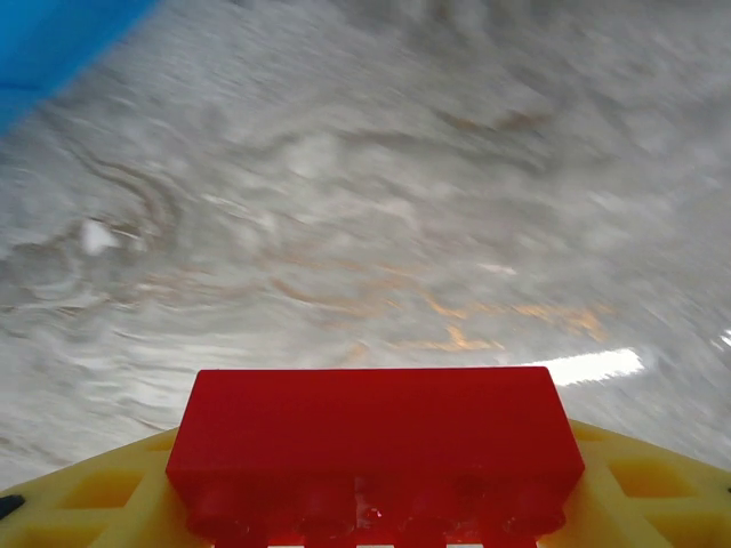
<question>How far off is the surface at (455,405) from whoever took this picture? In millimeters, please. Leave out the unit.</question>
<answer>69</answer>
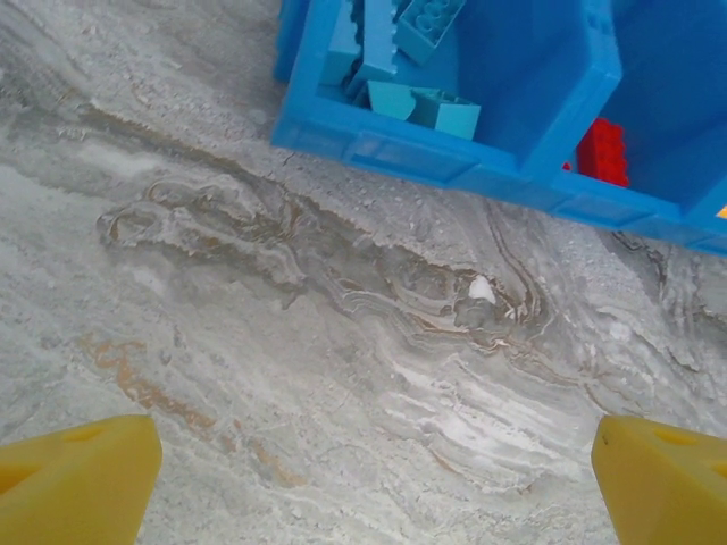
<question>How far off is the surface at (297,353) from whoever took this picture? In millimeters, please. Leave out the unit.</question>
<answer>237</answer>
